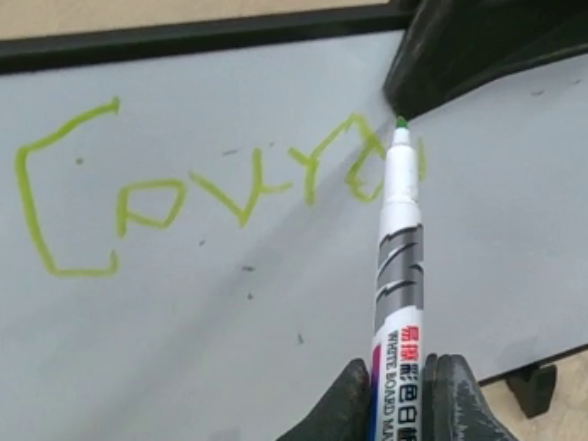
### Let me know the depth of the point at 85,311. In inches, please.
Approximately 8.7 inches.

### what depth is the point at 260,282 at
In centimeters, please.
Approximately 23.1 centimeters.

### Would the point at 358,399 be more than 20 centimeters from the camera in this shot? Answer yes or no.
No.

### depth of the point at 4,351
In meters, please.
Approximately 0.220 meters.

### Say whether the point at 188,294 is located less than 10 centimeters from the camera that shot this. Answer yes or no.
No.

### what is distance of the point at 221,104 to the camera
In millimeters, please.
Approximately 176 millimeters.

